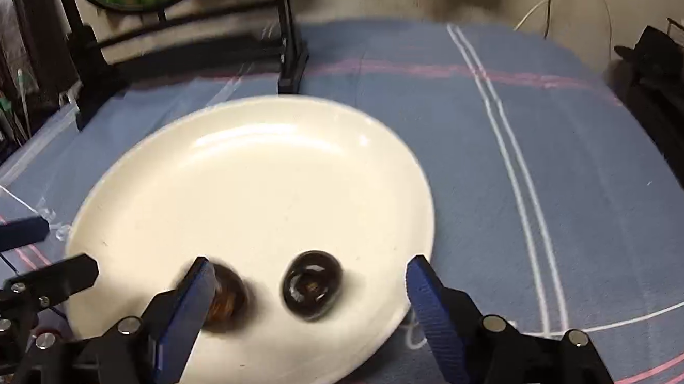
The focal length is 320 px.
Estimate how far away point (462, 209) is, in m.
0.196
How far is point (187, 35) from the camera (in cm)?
105.0
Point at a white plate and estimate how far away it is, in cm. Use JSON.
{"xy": [254, 182], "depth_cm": 24.4}
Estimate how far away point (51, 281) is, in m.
0.101
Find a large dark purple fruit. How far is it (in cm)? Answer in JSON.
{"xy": [312, 278], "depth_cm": 15.2}
